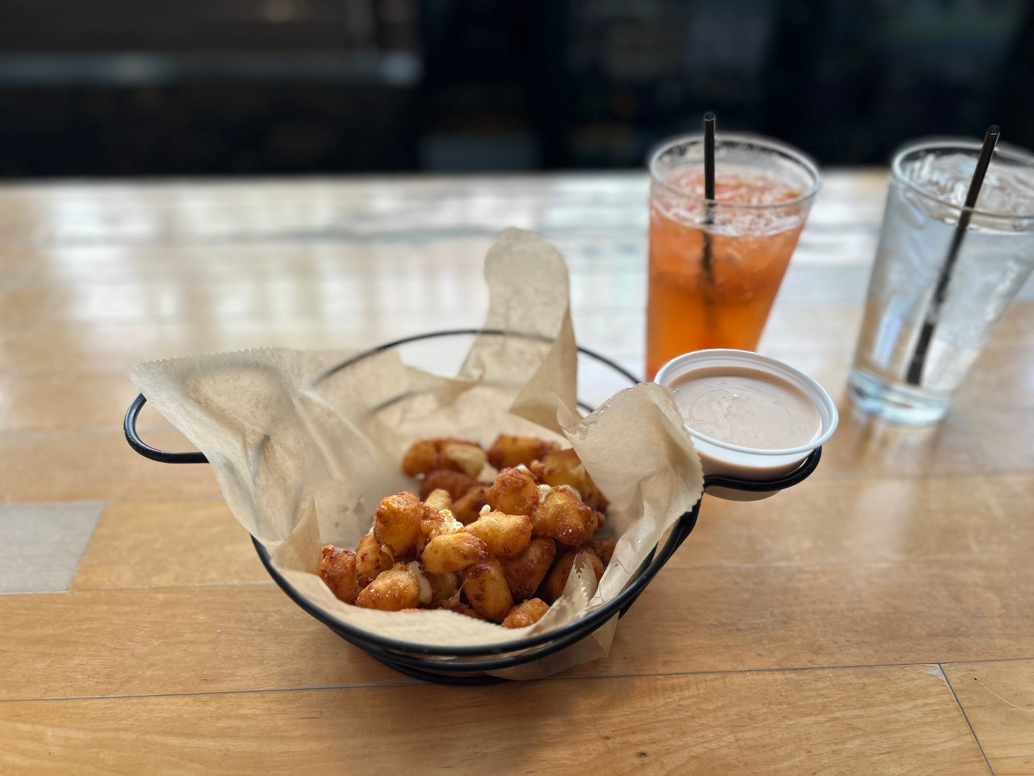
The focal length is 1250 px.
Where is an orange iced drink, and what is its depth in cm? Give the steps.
Position in the image: (718, 256)
Edge pixels: (650, 378), (762, 169)
Size in pixels = √((762 − 650)² + (378 − 169)²) = 237 px
Physical size ≈ 12.0 cm
Depth = focal length × physical size ÷ size in pixels = 1250 × 12.0 ÷ 237 = 63.3 cm
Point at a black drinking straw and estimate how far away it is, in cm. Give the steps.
Position in the image: (952, 256)
Edge pixels: (909, 383), (996, 124)
Size in pixels = √((996 − 909)² + (383 − 124)²) = 273 px
Physical size ≈ 13.6 cm
Depth = focal length × physical size ÷ size in pixels = 1250 × 13.6 ÷ 273 = 62.3 cm
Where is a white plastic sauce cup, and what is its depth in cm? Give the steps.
Position in the image: (750, 455)
Edge pixels: (695, 352), (790, 472)
Size in pixels = √((790 − 695)² + (472 − 352)²) = 153 px
Physical size ≈ 6.3 cm
Depth = focal length × physical size ÷ size in pixels = 1250 × 6.3 ÷ 153 = 51.5 cm
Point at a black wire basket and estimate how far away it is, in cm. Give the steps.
Position in the image: (517, 650)
Edge pixels: (129, 443), (801, 479)
Size in pixels = √((801 − 129)² + (479 − 443)²) = 673 px
Physical size ≈ 26.2 cm
Depth = focal length × physical size ÷ size in pixels = 1250 × 26.2 ÷ 673 = 48.7 cm
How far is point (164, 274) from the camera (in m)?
0.810
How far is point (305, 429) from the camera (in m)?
0.557
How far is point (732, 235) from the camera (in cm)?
61.6
